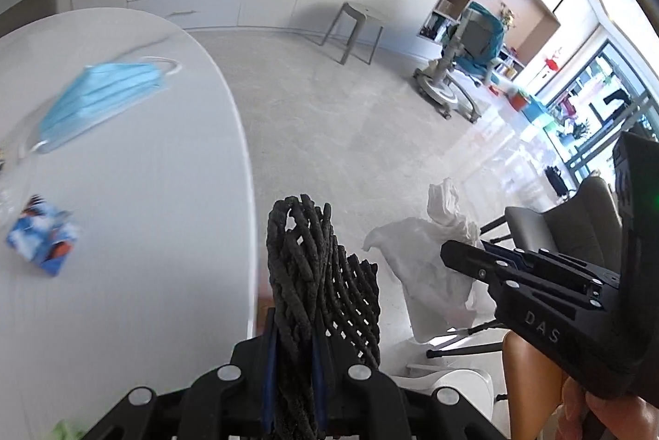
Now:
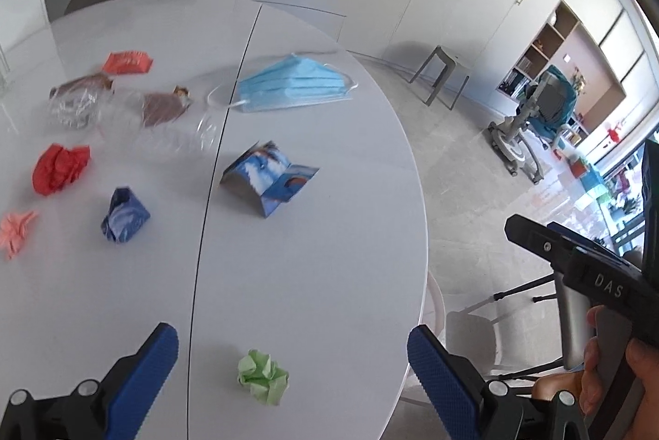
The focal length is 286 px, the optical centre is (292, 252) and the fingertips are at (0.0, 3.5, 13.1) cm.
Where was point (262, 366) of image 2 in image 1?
[66, 437]
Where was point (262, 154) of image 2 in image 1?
[28, 214]
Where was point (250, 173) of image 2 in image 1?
[17, 240]
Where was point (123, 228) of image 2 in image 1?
out of view
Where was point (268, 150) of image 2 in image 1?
[32, 207]
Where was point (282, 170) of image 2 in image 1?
[49, 223]
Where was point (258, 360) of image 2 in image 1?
[64, 431]
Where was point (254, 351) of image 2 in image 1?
[61, 423]
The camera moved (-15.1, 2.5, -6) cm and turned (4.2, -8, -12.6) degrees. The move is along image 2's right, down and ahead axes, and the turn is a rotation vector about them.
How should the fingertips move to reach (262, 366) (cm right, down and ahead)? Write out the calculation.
Same point in image 1: (66, 437)
Lens distortion: too large to triangulate
Estimated depth ≈ 19.3 cm
Right of the camera ≈ -2.1 cm
Down from the camera ≈ 8.2 cm
Offset = (right, down, depth) - fingertips = (-2.1, 8.2, 19.3) - (0.0, 3.5, 13.1) = (-2.1, 4.7, 6.2) cm
Is that point where the fingertips would close? no
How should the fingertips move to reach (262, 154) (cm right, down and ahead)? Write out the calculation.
Same point in image 1: (28, 214)
Lens distortion: too large to triangulate
Estimated depth ≈ 24.0 cm
Right of the camera ≈ -2.6 cm
Down from the camera ≈ -8.6 cm
Offset = (right, down, depth) - fingertips = (-2.6, -8.6, 24.0) - (0.0, 3.5, 13.1) = (-2.6, -12.1, 10.9) cm
Is that point where the fingertips would close? no
